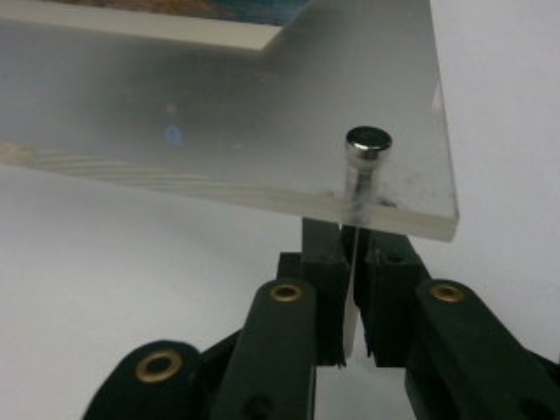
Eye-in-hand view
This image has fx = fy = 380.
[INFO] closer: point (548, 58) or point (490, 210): Point (490, 210).
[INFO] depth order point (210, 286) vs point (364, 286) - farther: Point (210, 286).
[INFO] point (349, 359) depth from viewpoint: 12.1 cm.
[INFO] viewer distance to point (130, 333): 13.6 cm.
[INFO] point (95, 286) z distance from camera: 15.0 cm.
